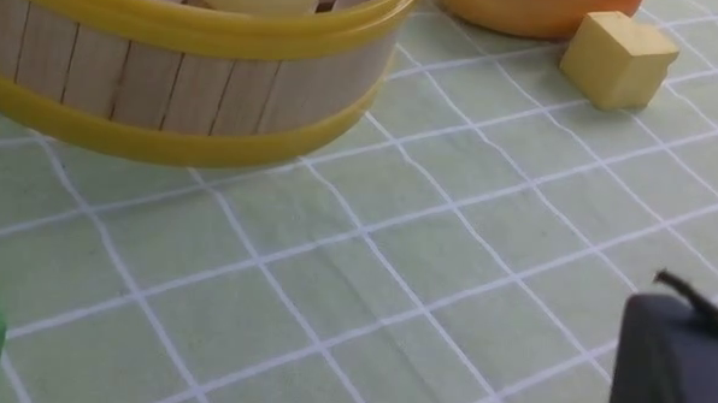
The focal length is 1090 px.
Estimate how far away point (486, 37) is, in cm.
55.3
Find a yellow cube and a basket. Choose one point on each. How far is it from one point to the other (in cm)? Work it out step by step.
Yellow cube: pixel (622, 53), depth ≈ 51.9 cm
Basket: pixel (162, 79), depth ≈ 38.1 cm
Offset in the image plane ≈ 20.4 cm
Depth offset = 51.9 - 38.1 = 13.8 cm
Distance = √(offset in the image plane² + depth offset²) = √(20.4² + 13.8²) = 24.6 cm
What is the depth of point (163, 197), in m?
0.387
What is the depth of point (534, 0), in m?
0.535
